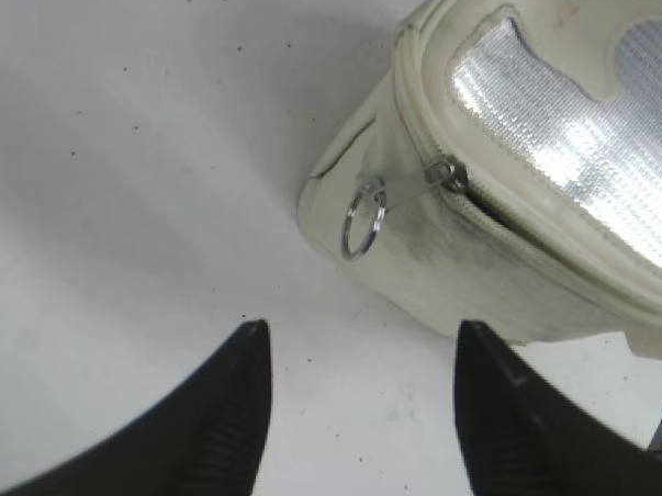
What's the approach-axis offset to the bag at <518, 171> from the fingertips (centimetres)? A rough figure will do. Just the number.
7
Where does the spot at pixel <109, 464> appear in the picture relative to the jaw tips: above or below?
below
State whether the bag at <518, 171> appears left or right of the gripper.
right
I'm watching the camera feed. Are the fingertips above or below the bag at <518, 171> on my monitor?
below
